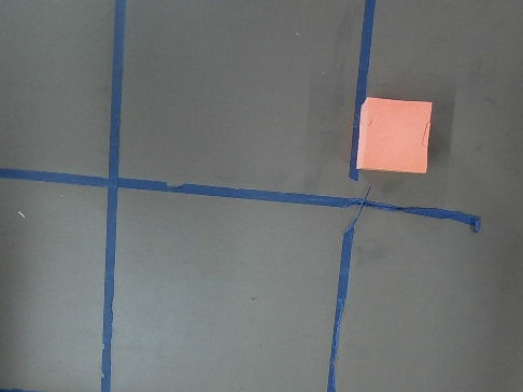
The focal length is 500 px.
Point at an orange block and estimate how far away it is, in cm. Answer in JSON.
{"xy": [394, 126], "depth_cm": 44.0}
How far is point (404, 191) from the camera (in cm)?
50.5
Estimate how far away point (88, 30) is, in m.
0.480
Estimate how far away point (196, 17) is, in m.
0.479
